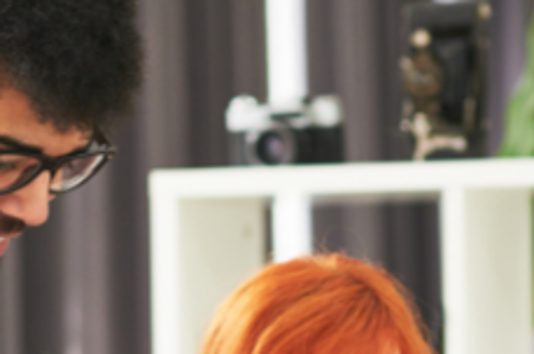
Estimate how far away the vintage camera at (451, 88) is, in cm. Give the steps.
Opposite edges: (447, 1), (439, 158)
Real size ≈ 15.6 cm
Size in the image = √((447 - 439)² + (158 - 1)²) = 157 px
Focal length ≈ 2990 px
Depth = focal length · real size / size in the image = 2990 · 15.6 / 157 = 297.1 cm
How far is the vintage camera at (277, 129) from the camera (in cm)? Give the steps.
Opposite edges: (226, 129), (342, 129)
Real size ≈ 11.6 cm
Size in the image = 342 - 226 = 116 px
Depth = focal length · real size / size in the image = 2990 · 11.6 / 116 = 299.0 cm
